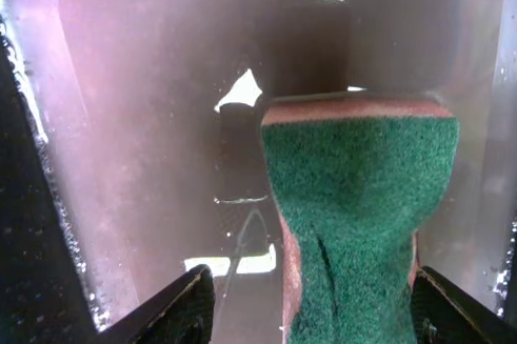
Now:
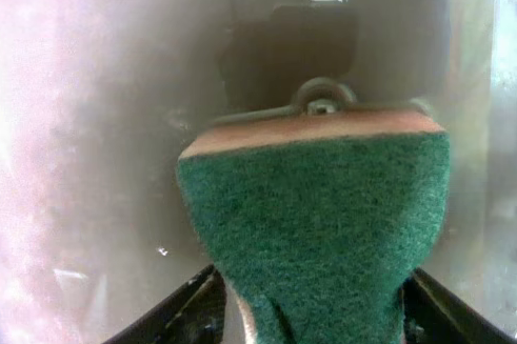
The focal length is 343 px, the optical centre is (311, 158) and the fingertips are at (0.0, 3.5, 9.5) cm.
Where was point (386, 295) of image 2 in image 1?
[402, 236]
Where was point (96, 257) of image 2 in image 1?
[171, 202]
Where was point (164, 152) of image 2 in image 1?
[233, 121]
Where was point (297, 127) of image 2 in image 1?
[345, 107]
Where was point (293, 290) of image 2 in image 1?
[336, 226]
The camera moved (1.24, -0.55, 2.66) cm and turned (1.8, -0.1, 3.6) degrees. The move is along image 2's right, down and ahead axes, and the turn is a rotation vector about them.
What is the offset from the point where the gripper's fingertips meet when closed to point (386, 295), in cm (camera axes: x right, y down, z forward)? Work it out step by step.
In image 1: (402, 236)
Lens distortion: small
With the camera's turn undone = (402, 236) rotated by (-1.8, 0.1, -3.6) degrees = (408, 241)
Parallax in y = 241 - 295 = -54 px
Pixels from centre = 241 - 158 = 83 px
Depth = (focal length × move down - pixels from centre × move ahead) / parallax = (343 × (-0.55) - 83 × 2.66) / (-54) = (-188.65 - 220.78) / (-54) = -409.43 / (-54) = 7.6 cm
Right of the camera = (x - centre x) × depth / focal length = (386 - 311) × 7.6 / 343 = 1.7 cm
Down from the camera = (y - centre y) × depth / focal length = (295 - 158) × 7.6 / 343 = 3.0 cm
Offset = (right, down, depth) - fingertips = (1.7, 3.0, 7.6) - (0.0, 3.5, 9.5) = (1.7, -0.5, -1.9) cm
Between the fingers? maybe
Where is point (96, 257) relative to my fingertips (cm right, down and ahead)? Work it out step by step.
In image 1: (171, 202)
Lens distortion: small
With the camera's turn undone = (171, 202) rotated by (-1.8, 0.1, -3.6) degrees = (174, 222)
Parallax in x = 174 - 96 = 78 px
Pixels from centre = 174 - 311 = -137 px
Depth = (focal length × move right - pixels from centre × move ahead) / parallax = (343 × 1.24 - (-137) × 2.66) / 78 = (425.32 - (-364.42)) / 78 = 789.74 / 78 = 10.1 cm
Right of the camera = (x - centre x) × depth / focal length = (96 - 311) × 10.1 / 343 = -6.3 cm
Down from the camera = (y - centre y) × depth / focal length = (257 - 158) × 10.1 / 343 = 2.9 cm
Offset = (right, down, depth) - fingertips = (-6.3, 2.9, 10.1) - (0.0, 3.5, 9.5) = (-6.3, -0.6, 0.6) cm
Between the fingers? no
